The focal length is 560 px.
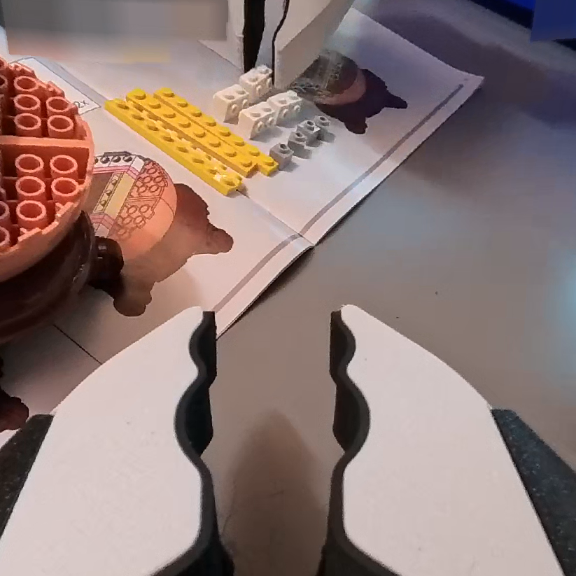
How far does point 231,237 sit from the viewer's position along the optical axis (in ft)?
0.71

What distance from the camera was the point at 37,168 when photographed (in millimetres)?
143

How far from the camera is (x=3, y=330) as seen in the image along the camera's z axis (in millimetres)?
148

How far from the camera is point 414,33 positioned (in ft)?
1.26

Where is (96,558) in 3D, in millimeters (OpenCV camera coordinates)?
(-24, 34, 66)

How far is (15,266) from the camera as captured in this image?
0.14 metres

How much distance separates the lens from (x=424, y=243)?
255 mm

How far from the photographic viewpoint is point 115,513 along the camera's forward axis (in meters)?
0.07

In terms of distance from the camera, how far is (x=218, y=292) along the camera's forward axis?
0.20 metres

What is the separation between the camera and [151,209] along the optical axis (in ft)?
0.71
